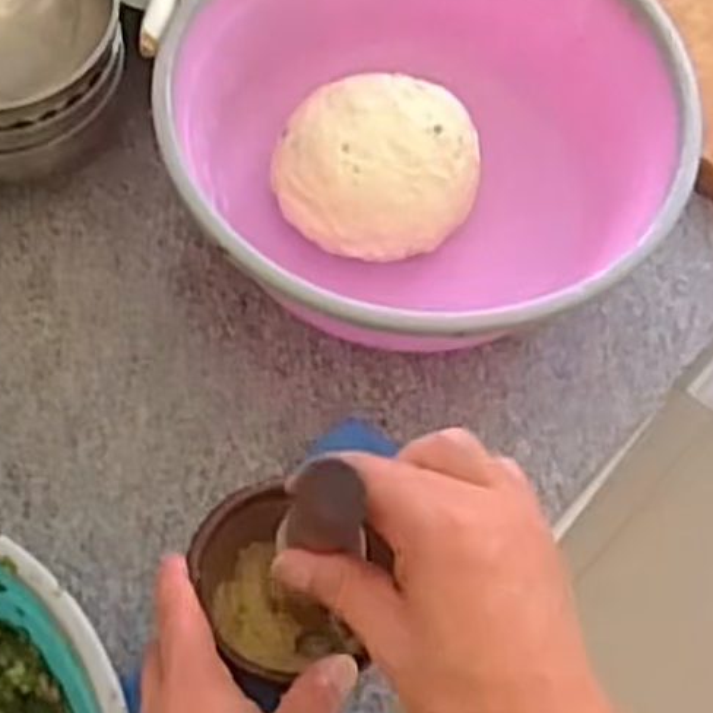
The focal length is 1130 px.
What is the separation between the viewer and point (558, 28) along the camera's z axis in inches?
28.18

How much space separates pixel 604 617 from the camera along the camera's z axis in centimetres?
158.9

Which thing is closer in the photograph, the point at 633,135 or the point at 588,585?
the point at 633,135

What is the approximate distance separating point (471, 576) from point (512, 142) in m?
0.40

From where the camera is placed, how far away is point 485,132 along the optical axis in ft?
2.38

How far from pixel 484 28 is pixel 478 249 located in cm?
14.1

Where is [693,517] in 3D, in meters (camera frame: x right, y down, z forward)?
(0.467, 0.225, 1.593)

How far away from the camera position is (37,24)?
650mm

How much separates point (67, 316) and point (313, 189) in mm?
165

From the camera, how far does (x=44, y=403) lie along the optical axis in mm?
646

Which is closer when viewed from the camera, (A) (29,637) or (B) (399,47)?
(A) (29,637)

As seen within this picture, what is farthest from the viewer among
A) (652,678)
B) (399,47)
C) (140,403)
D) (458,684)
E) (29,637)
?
(652,678)

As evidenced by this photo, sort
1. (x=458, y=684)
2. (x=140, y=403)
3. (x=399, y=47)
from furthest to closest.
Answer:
(x=399, y=47)
(x=140, y=403)
(x=458, y=684)

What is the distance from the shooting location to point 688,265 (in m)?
0.72

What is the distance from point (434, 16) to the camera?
2.366 ft

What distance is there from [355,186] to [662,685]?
1144 mm

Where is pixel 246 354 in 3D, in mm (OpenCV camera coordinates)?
(-66, -1, 670)

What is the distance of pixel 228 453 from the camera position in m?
0.64

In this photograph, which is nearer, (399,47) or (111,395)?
(111,395)

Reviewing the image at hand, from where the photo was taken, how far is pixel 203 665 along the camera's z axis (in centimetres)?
46.2

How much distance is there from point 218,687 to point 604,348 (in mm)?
342

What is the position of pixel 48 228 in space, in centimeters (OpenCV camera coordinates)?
(-19.1, -8.0, 69.5)

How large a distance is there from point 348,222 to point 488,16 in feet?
0.57
